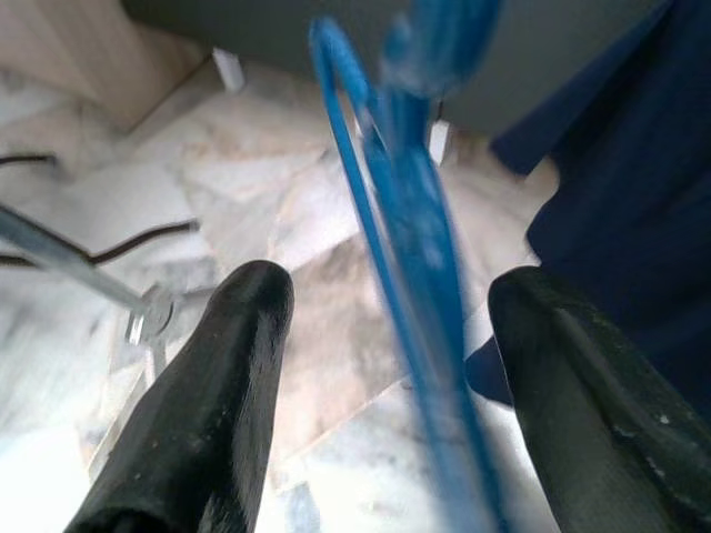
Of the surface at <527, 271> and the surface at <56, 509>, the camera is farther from the surface at <56, 509>.
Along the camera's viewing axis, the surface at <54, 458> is 793 mm out.
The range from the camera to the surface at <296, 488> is 754 mm.
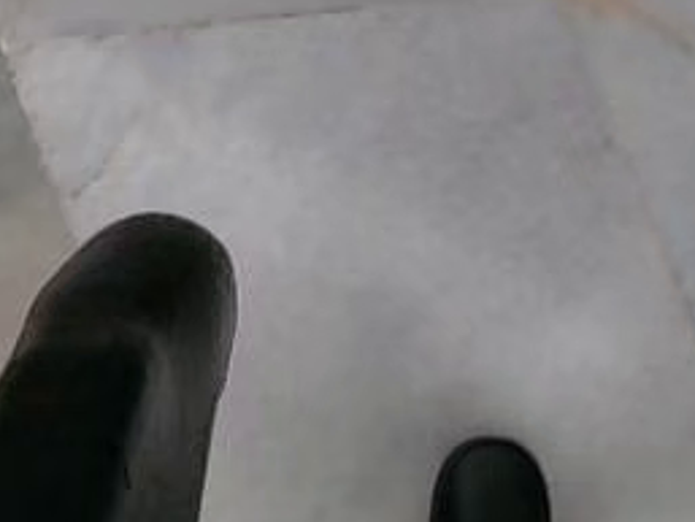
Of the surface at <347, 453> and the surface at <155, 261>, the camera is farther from the surface at <347, 453>.
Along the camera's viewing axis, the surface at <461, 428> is 654 mm out.
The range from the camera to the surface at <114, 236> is 98 mm.
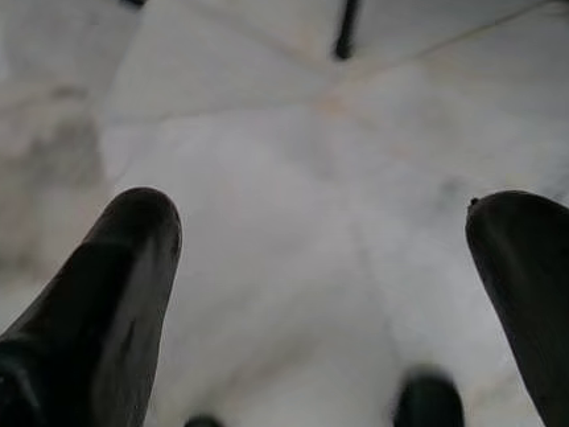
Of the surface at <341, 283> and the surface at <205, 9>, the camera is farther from the surface at <205, 9>.
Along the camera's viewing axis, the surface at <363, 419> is 657 mm out.
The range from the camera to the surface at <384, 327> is 664 mm.
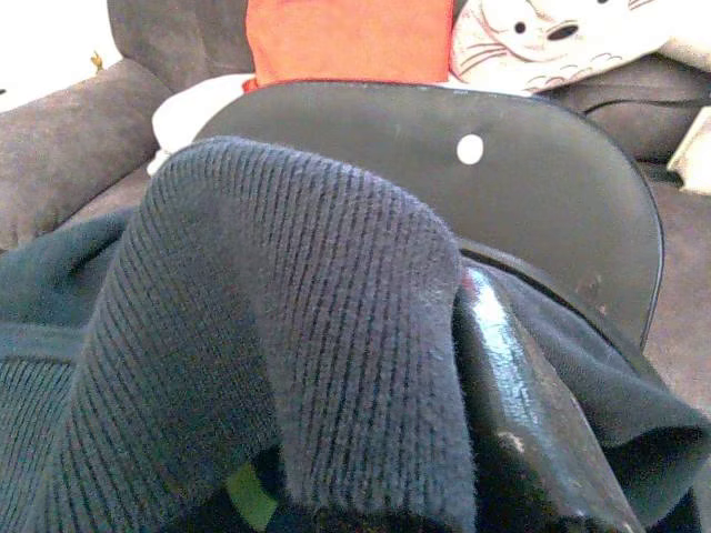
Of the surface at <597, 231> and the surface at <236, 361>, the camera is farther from the surface at <597, 231>.
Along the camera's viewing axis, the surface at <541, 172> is 371 mm out.
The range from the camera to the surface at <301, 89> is 418 mm.
